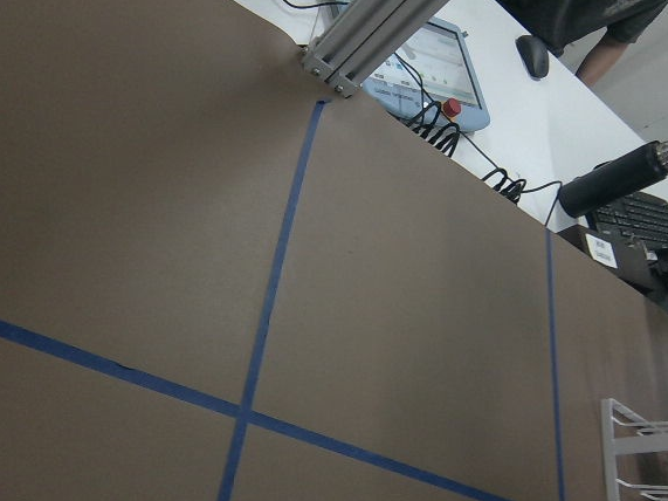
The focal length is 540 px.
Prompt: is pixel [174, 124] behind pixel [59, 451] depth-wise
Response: yep

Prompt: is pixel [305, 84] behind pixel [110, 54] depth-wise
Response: yep

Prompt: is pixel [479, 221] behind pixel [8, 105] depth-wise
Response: yep

